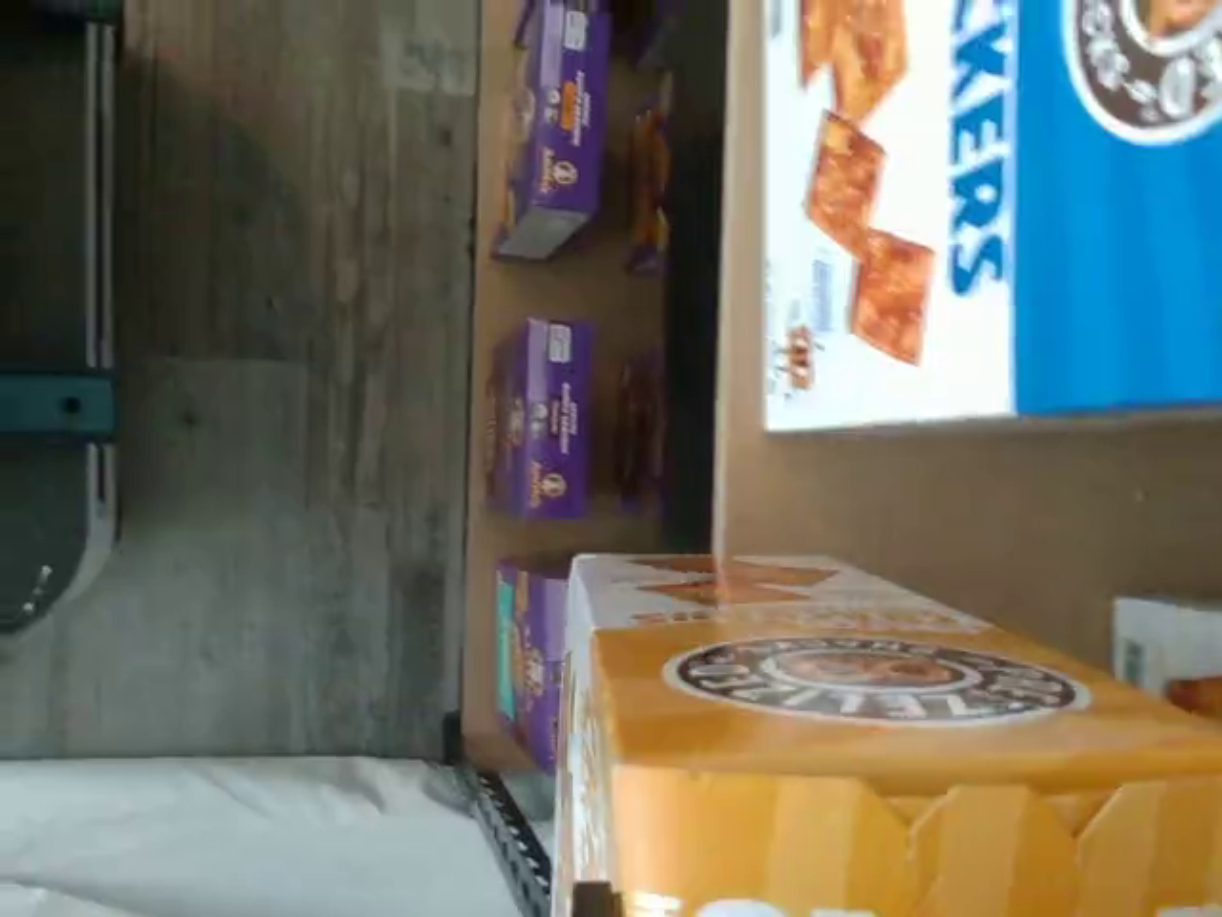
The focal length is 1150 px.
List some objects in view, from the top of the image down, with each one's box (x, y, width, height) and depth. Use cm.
- blue cracker box: [760, 0, 462, 432], 23.7 cm
- purple box: [493, 0, 118, 260], 79.7 cm
- purple box: [485, 319, 107, 201], 79.3 cm
- purple box: [496, 556, 75, 218], 84.6 cm
- white box: [1113, 598, 109, 120], 35.7 cm
- white sheet: [0, 758, 517, 159], 95.5 cm

